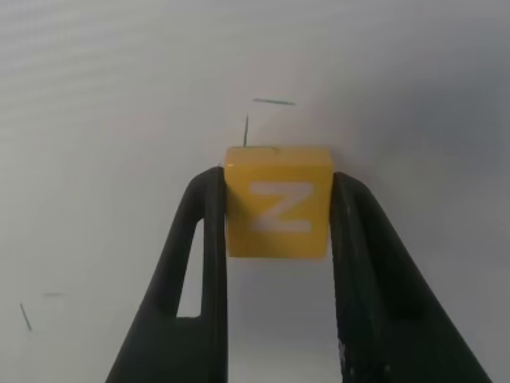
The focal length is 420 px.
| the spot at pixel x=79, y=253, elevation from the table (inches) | 0.0 |
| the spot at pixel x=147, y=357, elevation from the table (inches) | 3.0 |
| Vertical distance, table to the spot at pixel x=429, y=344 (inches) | 2.9 |
